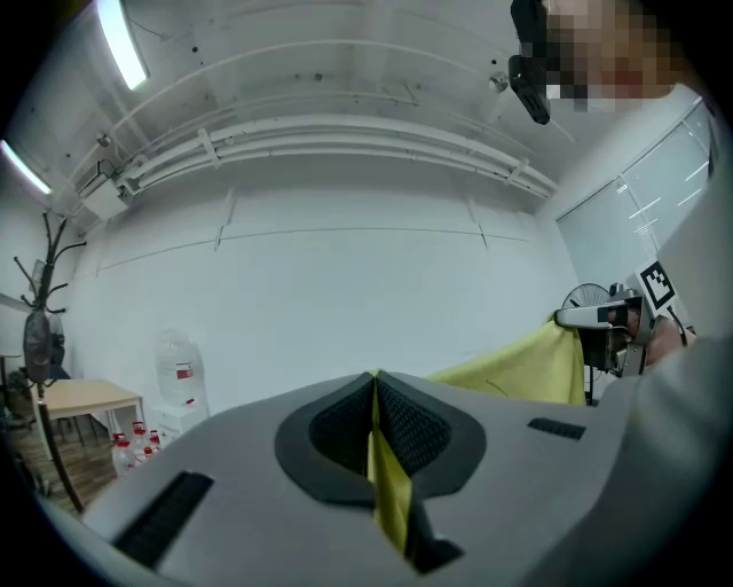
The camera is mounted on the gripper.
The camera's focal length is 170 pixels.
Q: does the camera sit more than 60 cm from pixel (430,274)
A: yes
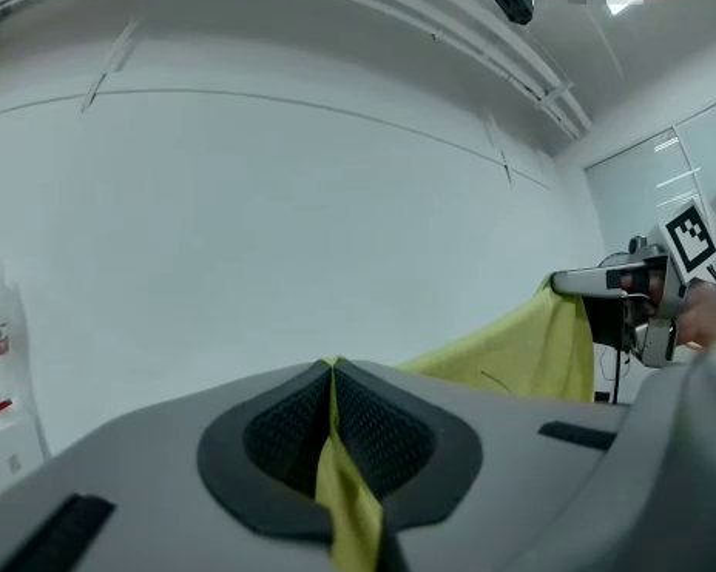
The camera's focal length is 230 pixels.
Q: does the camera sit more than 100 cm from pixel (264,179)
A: no
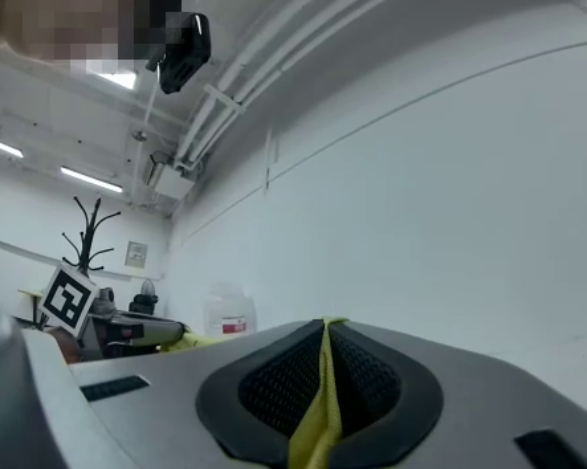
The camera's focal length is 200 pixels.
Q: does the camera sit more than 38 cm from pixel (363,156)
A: yes
